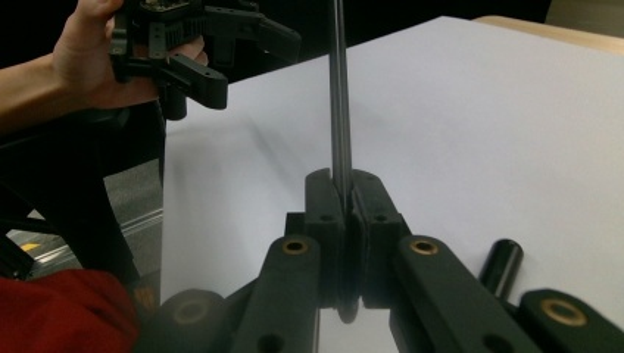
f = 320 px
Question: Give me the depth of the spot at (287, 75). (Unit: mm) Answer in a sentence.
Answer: I'd say 487 millimeters.

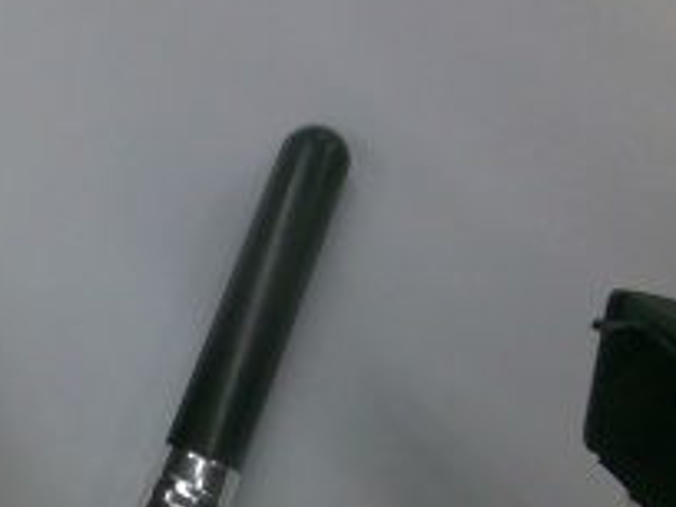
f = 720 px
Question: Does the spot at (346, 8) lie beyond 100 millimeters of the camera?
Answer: Yes.

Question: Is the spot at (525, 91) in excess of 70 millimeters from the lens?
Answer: Yes.

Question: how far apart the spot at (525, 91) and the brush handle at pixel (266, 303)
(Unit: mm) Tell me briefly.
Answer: Roughly 83 millimeters in a straight line.

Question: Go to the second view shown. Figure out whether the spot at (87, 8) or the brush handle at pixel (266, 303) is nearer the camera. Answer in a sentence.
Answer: Pretty sure it's the brush handle at pixel (266, 303).

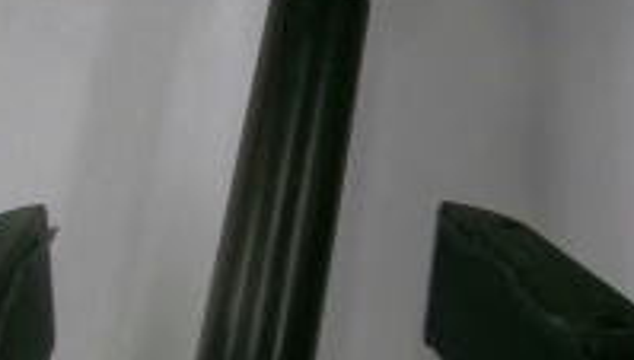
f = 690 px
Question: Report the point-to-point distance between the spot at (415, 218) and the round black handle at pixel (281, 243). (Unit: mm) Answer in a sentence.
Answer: They're about 81 millimeters apart.

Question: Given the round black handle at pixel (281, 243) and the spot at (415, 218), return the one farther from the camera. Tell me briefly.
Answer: Looks like the spot at (415, 218).

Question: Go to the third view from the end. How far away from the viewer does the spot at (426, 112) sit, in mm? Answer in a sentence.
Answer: I'd estimate 330 millimeters.

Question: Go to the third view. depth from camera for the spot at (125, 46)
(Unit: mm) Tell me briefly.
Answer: Depth: 170 millimeters.

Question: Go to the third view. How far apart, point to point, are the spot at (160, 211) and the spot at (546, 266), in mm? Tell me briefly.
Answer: About 96 millimeters apart.

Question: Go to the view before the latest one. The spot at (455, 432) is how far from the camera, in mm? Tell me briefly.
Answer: Approximately 156 millimeters.

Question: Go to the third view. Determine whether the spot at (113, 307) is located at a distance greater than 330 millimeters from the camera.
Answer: No.

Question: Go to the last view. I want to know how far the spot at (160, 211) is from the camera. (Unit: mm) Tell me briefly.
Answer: Looks like 160 millimeters.

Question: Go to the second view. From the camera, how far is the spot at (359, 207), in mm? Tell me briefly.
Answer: Roughly 172 millimeters from the viewpoint.

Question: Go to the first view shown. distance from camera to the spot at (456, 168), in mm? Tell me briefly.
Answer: Somewhere near 257 millimeters.

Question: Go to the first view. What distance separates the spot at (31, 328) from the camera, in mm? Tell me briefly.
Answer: 228 millimeters, roughly.

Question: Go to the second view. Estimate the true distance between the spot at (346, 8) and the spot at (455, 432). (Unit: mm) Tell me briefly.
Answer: Around 108 millimeters, point to point.

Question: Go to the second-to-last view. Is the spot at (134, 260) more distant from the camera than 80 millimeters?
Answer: Yes.

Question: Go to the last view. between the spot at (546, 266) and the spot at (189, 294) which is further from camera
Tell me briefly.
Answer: The spot at (189, 294).

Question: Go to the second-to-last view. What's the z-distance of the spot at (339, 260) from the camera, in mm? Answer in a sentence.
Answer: That's 167 millimeters.

